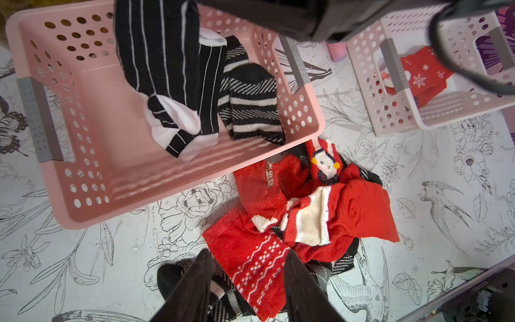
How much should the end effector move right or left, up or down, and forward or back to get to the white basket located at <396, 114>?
right: 9.7 inches, up: 0.5 inches, forward: 9.3 inches

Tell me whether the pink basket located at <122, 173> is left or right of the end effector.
left

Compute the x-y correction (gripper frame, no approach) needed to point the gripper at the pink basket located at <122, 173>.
left: 6.8 inches, down: 1.6 inches

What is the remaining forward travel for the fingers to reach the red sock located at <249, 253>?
about 3.8 inches

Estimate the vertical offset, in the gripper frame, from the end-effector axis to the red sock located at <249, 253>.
down: 4.8 inches

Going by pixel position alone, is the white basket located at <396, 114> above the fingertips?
yes

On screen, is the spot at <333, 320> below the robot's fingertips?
yes

